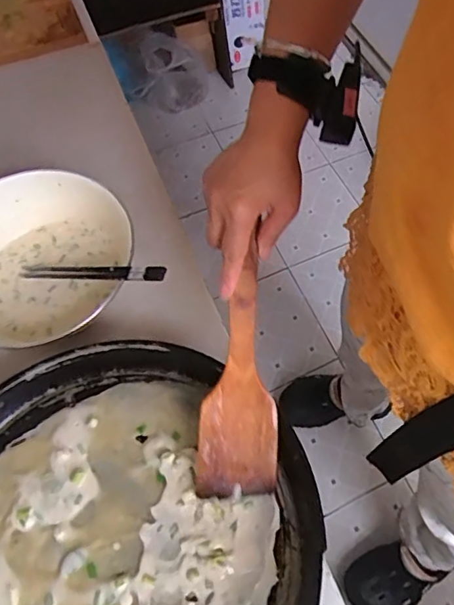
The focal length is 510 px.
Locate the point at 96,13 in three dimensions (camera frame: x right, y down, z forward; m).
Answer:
(-0.352, -0.783, 1.342)

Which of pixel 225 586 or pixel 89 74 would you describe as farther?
pixel 89 74

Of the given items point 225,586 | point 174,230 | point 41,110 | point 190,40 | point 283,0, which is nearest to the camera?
point 283,0

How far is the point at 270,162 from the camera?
414 millimetres

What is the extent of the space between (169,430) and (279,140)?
0.287 metres

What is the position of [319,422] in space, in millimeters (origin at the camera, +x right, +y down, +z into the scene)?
(220, 270, 1229)

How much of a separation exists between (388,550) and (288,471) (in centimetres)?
77.7

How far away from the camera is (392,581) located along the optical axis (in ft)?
3.434

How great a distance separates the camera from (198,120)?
1.669 metres

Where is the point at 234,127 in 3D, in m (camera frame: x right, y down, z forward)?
(0.026, -0.597, 1.685)

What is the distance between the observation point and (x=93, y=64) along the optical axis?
83.7cm

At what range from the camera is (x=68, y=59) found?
82.8 centimetres

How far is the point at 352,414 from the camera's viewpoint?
1074 mm

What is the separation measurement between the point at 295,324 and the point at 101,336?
0.781 m

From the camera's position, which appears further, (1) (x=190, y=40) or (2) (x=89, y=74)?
(1) (x=190, y=40)

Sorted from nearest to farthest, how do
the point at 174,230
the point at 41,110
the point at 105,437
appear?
the point at 105,437 < the point at 174,230 < the point at 41,110

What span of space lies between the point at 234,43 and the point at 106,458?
1521 millimetres

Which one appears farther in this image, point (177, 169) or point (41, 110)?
point (177, 169)

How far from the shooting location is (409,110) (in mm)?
252

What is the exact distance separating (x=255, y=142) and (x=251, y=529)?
1.069 feet

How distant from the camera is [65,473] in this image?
0.500 metres

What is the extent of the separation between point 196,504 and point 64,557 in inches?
4.32

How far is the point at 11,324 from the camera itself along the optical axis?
591 millimetres
